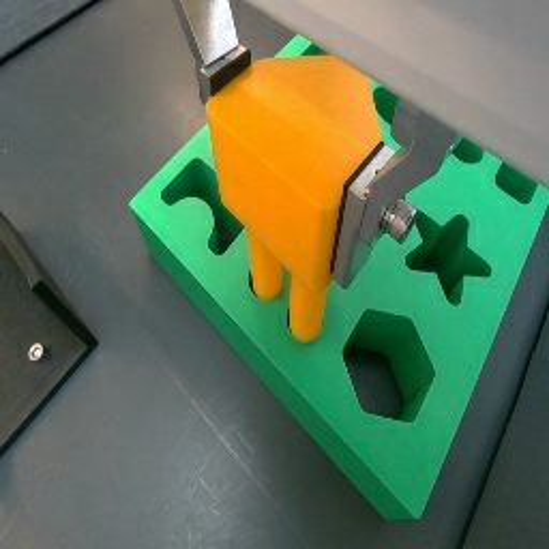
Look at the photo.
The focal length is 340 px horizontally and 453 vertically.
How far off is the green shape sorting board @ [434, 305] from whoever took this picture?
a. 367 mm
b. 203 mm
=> b
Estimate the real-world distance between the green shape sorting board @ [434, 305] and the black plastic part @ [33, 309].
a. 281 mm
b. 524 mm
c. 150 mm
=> a
